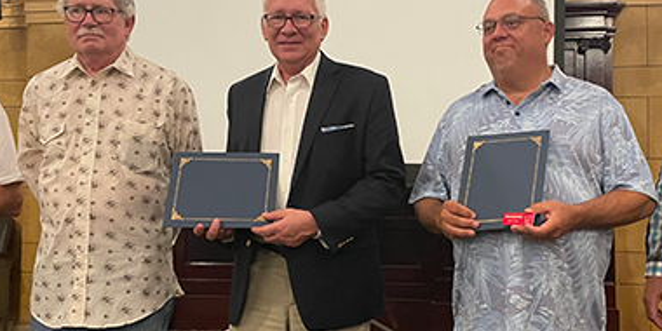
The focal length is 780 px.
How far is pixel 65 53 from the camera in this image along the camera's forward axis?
5471mm

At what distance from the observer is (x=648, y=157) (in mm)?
4733

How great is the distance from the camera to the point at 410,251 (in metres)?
4.92

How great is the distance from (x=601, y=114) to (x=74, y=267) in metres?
1.36

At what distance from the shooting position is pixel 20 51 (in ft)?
18.7

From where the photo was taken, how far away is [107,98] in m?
2.08

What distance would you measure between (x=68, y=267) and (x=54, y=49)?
12.7 ft

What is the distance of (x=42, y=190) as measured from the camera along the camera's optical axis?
2.09 meters

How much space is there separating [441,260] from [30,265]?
2886mm

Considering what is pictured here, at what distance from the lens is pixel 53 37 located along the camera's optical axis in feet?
18.1

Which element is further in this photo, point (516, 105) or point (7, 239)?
point (7, 239)

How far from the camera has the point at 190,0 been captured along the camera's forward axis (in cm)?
427

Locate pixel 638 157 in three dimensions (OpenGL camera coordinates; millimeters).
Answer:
(731, 18, -1810)

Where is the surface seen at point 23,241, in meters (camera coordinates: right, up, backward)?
(-2.16, -0.53, -5.63)

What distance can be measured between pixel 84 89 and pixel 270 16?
1.79 ft

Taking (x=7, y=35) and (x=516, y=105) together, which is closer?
(x=516, y=105)

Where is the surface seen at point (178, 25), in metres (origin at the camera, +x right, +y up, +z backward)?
(-0.83, 0.77, -4.30)

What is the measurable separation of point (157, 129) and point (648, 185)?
4.09 feet

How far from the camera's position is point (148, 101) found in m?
2.09

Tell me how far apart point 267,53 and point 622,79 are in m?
2.22

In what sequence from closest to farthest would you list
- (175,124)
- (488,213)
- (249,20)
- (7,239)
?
(488,213) < (175,124) < (249,20) < (7,239)

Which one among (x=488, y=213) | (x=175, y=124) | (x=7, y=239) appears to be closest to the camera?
(x=488, y=213)
